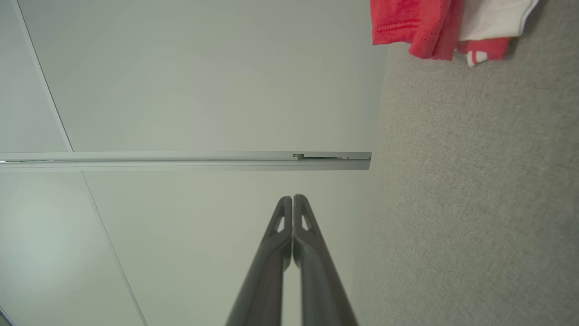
### Work out how far point (380,143) is from the camera's viewpoint. (in mm) A rough figure will do. Say it as you would aloud.
three hundred thirty-six millimetres

### What depth would a depth sensor at the camera report for point (79,96)? (in mm) A rough figure will do. Say it as you would aloud.
six hundred fifty-two millimetres

### From the camera, how far is point (476,17)? (in mm) A rough figure will do. Say it as you would aloud.
one hundred forty-six millimetres

